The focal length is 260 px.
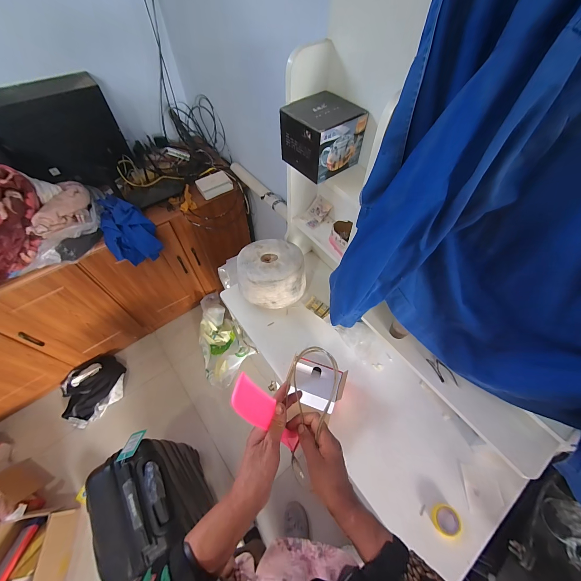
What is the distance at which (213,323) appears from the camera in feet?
4.89

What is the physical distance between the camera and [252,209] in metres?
1.42

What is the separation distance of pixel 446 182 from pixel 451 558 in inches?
28.27

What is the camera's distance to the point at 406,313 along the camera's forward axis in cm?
59.6

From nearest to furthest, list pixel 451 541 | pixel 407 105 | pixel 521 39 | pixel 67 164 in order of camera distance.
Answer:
pixel 521 39
pixel 407 105
pixel 451 541
pixel 67 164

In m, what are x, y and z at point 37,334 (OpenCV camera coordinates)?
(-1.058, 0.185, 1.104)

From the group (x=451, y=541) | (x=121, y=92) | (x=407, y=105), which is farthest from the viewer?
(x=121, y=92)

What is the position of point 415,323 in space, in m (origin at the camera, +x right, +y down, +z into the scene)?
(0.286, 0.075, 0.605)

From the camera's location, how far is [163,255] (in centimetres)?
121.6

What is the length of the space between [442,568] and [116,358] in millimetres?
1540

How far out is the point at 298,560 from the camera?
430 mm

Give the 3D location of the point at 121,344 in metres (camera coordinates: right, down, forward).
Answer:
(-0.926, 0.297, 1.448)

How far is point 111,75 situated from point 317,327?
143.8 centimetres

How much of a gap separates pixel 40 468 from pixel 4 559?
0.33 metres

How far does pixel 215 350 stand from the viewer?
146.2cm

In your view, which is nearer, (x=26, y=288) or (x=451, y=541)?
(x=451, y=541)

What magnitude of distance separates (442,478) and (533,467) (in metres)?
0.18

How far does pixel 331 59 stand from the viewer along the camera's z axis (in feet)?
1.76

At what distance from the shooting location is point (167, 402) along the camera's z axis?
4.836ft

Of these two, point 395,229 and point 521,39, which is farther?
point 395,229

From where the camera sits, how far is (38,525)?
1016 millimetres

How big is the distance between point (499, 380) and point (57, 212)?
1.34m

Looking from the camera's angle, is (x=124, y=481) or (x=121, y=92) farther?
(x=121, y=92)
